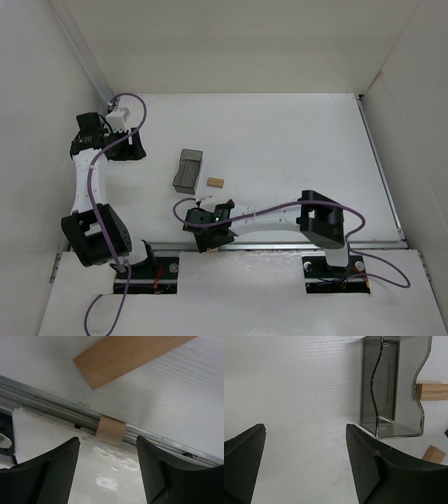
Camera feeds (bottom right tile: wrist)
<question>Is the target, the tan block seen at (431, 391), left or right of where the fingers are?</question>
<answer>Right.</answer>
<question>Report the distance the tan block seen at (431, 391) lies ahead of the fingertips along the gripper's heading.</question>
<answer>Roughly 15.2 centimetres.</answer>
